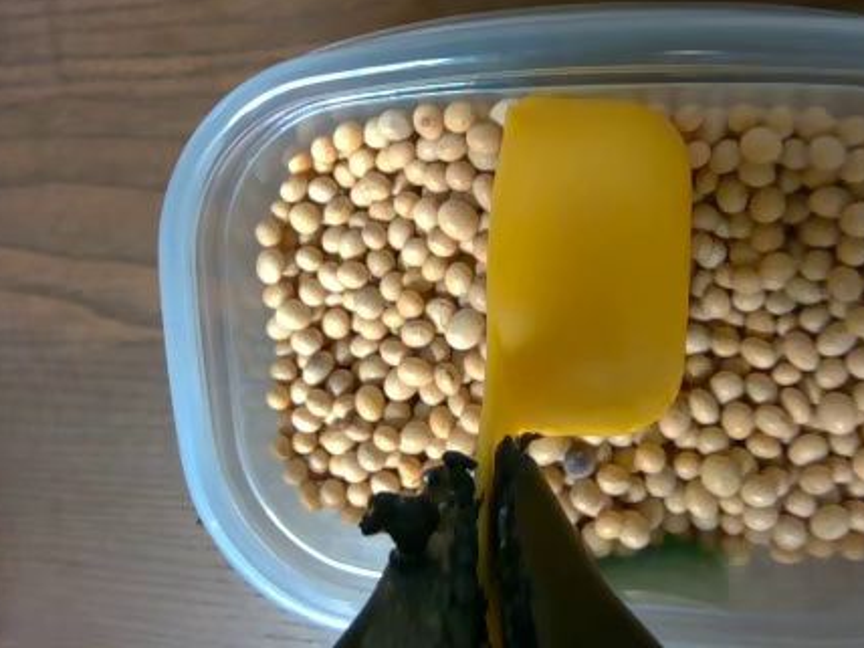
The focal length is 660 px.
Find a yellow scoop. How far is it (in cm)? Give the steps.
Location: (588, 235)
Edges: (580, 434), (597, 101)
Apparent span = sqrt((597 - 580)^2 + (434 - 101)^2) = 333 px
True span: about 5.8 cm
Distance = focal length * true span / apparent span = 660 * 5.8 / 333 = 11.5 cm
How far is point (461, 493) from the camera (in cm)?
8.8
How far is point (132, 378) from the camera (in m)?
0.221
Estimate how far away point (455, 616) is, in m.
0.060
